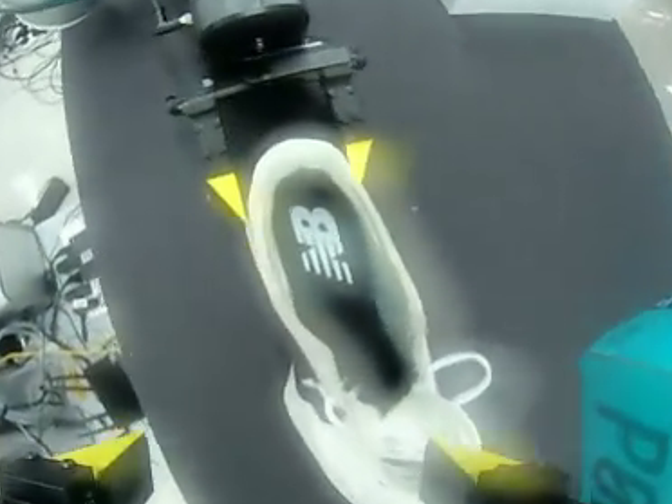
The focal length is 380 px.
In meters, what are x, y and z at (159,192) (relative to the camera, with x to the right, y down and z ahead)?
(-0.142, -0.052, 0.287)

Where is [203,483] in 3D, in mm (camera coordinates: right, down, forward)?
(-113, 201, 274)

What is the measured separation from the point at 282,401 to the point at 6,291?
2.745 ft

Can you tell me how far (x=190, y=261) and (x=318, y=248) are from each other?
10.6cm

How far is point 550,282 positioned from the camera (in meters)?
0.316

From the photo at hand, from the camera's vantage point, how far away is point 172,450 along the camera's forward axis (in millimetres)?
274

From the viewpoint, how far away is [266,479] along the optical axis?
0.918 feet

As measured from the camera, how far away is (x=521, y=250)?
0.314 meters

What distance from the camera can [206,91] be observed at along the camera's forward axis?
24.5 centimetres

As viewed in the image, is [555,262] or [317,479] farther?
[555,262]

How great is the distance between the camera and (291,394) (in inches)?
10.66

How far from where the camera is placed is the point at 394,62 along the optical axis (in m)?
0.313

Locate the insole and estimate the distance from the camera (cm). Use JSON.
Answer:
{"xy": [333, 257], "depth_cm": 25.8}

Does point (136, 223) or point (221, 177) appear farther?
point (136, 223)

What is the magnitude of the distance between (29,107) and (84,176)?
1.237m

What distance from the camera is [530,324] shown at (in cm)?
31.1

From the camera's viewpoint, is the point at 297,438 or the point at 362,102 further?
the point at 362,102

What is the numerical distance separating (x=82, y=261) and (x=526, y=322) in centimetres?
99.1
